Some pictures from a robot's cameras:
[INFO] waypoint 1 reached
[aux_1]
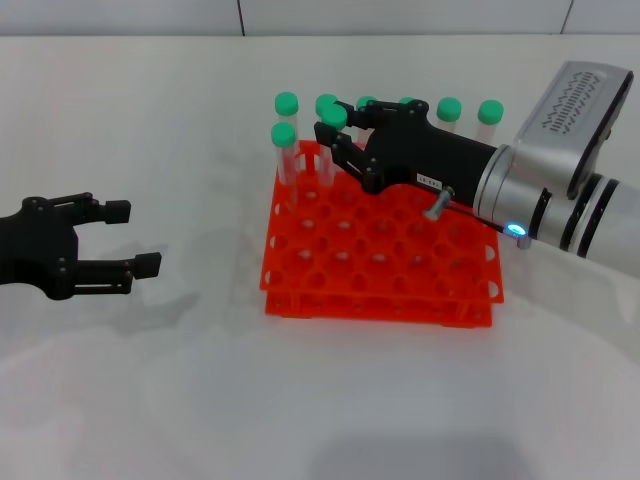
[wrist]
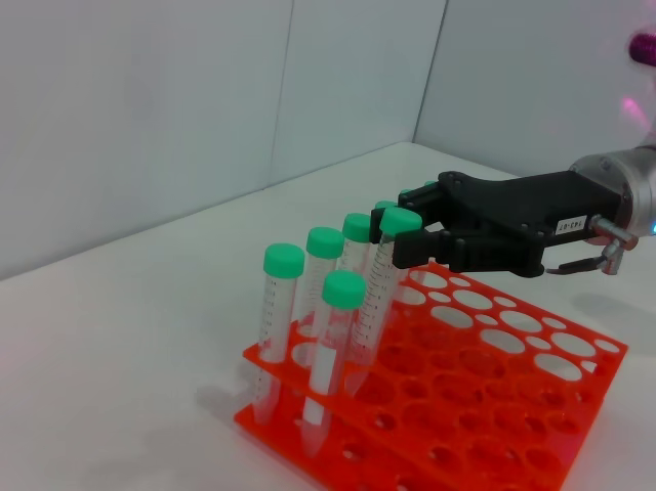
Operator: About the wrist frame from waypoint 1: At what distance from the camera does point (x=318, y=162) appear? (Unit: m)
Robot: 0.793
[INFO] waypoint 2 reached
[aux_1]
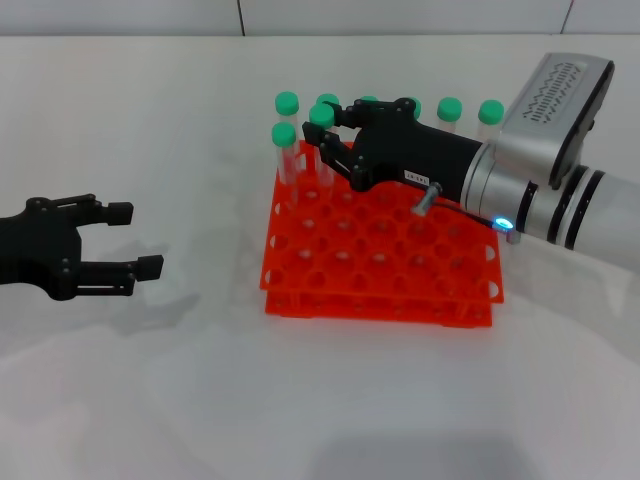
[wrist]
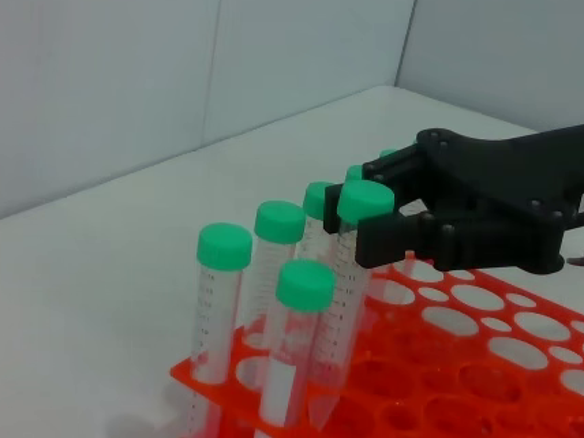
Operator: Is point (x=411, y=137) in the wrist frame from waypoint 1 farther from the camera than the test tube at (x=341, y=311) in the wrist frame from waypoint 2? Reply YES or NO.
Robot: YES.
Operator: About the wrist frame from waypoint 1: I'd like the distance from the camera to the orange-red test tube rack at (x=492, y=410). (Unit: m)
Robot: 0.341
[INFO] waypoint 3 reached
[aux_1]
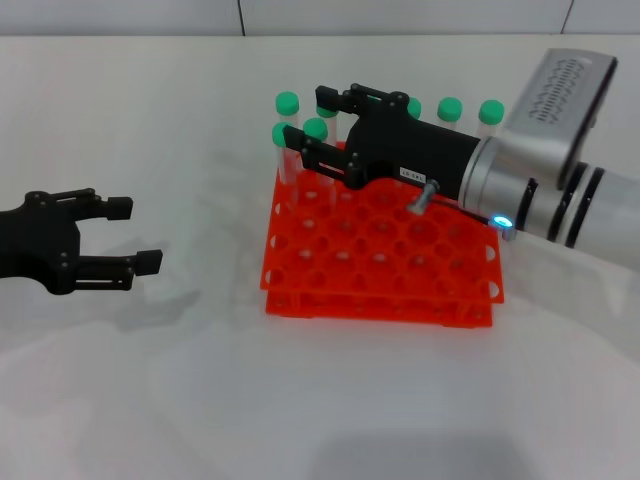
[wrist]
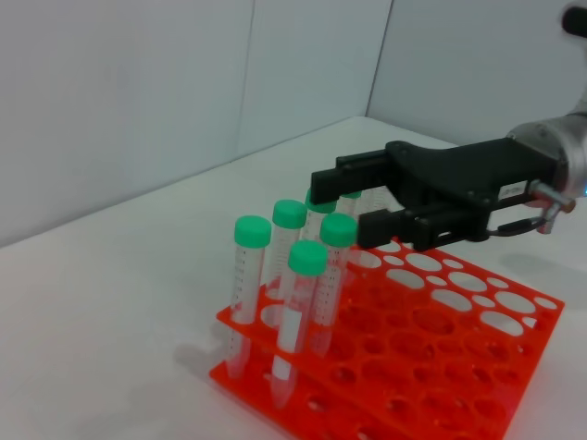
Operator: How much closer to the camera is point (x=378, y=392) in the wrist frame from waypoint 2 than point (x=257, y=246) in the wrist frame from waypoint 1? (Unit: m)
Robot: 0.212
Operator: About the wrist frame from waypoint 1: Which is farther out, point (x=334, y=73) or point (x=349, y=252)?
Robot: point (x=334, y=73)
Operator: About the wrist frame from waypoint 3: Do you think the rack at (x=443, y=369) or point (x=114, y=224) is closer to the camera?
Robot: rack at (x=443, y=369)
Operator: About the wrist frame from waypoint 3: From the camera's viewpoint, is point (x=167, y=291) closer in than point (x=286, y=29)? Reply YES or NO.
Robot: YES.
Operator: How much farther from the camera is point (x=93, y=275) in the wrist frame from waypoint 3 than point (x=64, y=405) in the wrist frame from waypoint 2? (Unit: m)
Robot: 0.059
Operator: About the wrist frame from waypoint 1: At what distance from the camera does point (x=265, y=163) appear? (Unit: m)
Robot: 0.696
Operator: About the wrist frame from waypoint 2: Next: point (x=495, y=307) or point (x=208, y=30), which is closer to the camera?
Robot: point (x=495, y=307)
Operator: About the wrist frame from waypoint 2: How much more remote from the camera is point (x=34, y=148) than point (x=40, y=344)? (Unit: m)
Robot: 0.125
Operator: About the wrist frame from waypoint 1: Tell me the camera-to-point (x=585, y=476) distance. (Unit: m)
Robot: 0.378
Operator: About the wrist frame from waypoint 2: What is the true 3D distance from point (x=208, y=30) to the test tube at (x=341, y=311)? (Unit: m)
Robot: 0.378
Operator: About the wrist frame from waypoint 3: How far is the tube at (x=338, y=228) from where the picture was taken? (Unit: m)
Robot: 0.319
